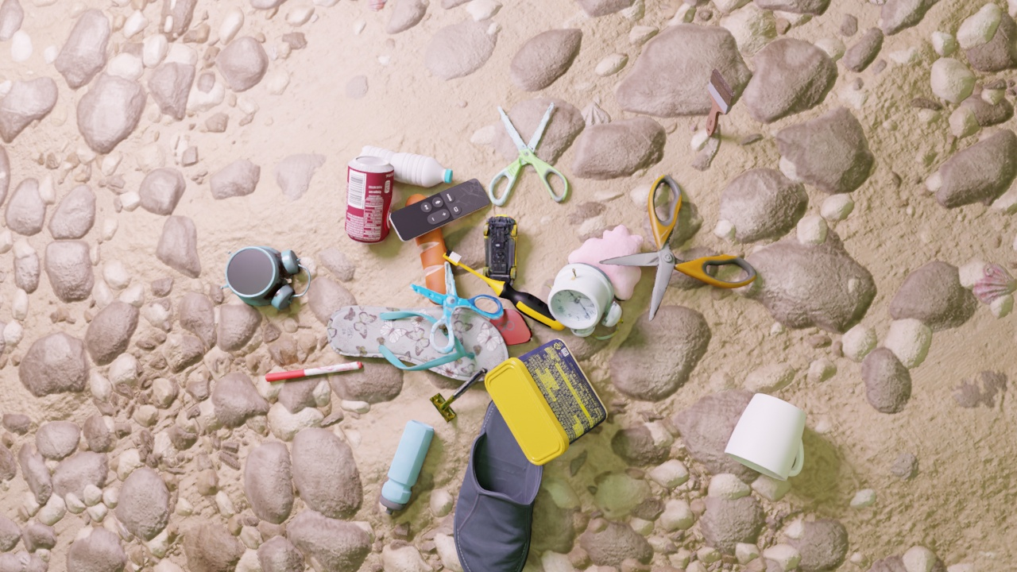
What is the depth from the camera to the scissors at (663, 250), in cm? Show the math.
Opposite edges: (655, 179), (750, 284)
Real size parallel to the image plane ≈ 19.2 cm
Size in pixels = sqrt((750 - 655)^2 + (284 - 179)^2) = 142 px
Focal length ≈ 730 px
Depth = focal length * real size / size in pixels = 730 * 19.2 / 142 = 98.7 cm
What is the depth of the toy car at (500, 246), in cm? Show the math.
Opposite edges: (508, 216), (505, 286)
Real size parallel to the image plane ≈ 9.9 cm
Size in pixels = sqrt((508 - 505)^2 + (286 - 216)^2) = 70 px
Depth = focal length * real size / size in pixels = 730 * 9.9 / 70 = 103.2 cm
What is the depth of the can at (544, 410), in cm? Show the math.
Opposite edges: (509, 358), (566, 450)
Real size parallel to the image plane ≈ 14.2 cm
Size in pixels = sqrt((566 - 509)^2 + (450 - 358)^2) = 108 px
Depth = focal length * real size / size in pixels = 730 * 14.2 / 108 = 96.0 cm
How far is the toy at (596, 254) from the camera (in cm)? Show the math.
Opposite edges: (571, 251), (631, 296)
Real size parallel to the image plane ≈ 10.3 cm
Size in pixels = sqrt((631 - 571)^2 + (296 - 251)^2) = 75 px
Depth = focal length * real size / size in pixels = 730 * 10.3 / 75 = 100.3 cm
